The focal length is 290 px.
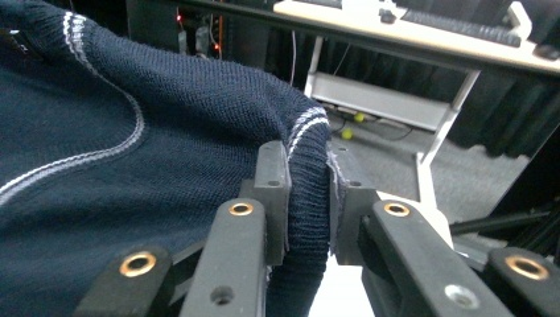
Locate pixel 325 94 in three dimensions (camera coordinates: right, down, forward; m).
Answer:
(0.257, -0.356, 1.607)

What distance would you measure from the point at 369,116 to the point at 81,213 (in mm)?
1985

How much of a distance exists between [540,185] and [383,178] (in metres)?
0.646

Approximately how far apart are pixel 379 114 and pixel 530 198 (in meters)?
0.755

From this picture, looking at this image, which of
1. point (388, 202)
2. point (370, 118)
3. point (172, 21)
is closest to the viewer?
point (388, 202)

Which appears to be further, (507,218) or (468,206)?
(468,206)

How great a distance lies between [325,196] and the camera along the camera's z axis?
3.81 inches

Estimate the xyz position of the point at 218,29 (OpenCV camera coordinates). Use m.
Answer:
(-0.398, -0.839, 1.868)

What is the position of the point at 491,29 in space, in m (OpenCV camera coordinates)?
(0.826, -0.500, 1.107)

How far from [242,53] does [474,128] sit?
60.28 inches

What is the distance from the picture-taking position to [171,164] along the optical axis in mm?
153

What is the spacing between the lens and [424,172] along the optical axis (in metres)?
1.578

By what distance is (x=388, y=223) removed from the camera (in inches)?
2.61

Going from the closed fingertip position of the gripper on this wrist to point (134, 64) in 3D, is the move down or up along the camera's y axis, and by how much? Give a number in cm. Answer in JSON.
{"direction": "up", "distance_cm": 5.7}

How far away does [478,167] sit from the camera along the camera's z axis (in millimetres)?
1754

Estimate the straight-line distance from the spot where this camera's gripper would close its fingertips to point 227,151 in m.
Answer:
0.056

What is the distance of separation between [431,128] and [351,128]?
0.499m

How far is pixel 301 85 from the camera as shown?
5.612 ft

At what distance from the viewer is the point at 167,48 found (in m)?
1.434

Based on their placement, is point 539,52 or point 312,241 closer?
point 312,241

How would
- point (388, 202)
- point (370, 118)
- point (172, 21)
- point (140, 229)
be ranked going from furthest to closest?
point (370, 118), point (172, 21), point (140, 229), point (388, 202)

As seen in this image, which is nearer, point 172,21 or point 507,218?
point 507,218

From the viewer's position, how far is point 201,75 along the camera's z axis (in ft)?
0.493

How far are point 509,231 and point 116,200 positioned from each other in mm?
1413

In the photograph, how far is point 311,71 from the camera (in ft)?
5.000

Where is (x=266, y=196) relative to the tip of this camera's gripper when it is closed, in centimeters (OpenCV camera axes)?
(-1.2, 0.4, -3.4)

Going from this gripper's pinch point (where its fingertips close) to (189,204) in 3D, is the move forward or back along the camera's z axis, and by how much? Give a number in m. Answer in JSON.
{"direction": "forward", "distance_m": 0.031}
